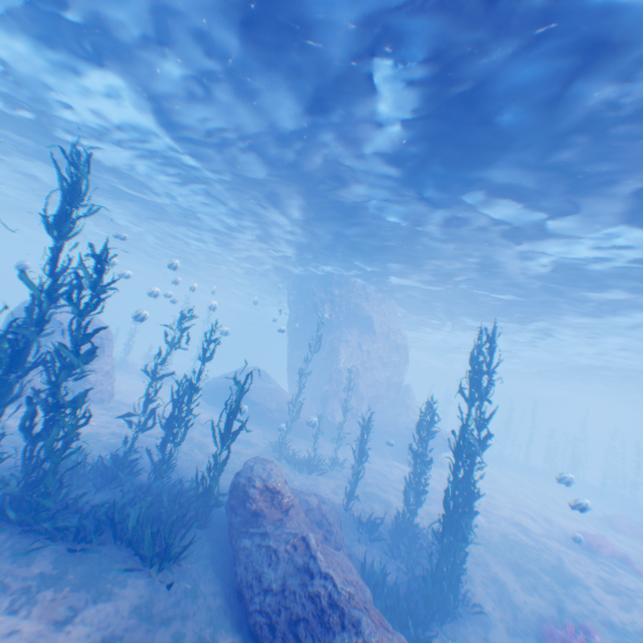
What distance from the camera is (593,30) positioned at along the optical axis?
6371 millimetres

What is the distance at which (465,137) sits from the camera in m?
9.67

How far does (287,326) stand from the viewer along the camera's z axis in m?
31.2

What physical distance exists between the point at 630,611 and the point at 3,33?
94.2ft

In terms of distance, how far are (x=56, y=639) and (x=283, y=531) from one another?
4372mm

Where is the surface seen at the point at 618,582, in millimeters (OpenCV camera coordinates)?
(11824, 10384, 12805)

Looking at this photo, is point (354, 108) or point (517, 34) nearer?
point (517, 34)

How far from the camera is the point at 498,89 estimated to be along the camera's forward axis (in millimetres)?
8016

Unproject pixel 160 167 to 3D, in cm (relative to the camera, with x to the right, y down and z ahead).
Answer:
(-839, -802, 1672)

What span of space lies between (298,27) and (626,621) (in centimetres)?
2017

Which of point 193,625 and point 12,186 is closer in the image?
point 193,625

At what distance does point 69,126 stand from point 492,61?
17948 millimetres

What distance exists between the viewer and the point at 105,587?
6.02 meters

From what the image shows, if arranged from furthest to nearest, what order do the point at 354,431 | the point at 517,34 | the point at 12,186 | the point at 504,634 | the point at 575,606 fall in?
the point at 12,186 → the point at 354,431 → the point at 575,606 → the point at 504,634 → the point at 517,34

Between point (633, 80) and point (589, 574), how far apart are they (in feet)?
55.6

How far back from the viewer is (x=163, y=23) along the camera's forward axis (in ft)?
28.7

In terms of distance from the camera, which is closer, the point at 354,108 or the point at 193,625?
the point at 193,625

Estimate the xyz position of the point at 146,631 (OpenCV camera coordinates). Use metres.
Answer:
(-2.98, 5.27, 5.46)

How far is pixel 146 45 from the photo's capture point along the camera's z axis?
9602mm

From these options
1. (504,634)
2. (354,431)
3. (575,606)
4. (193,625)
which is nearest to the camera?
(193,625)

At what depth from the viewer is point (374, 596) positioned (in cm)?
899

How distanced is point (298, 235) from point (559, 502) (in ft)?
92.9

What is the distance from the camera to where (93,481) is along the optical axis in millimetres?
9000
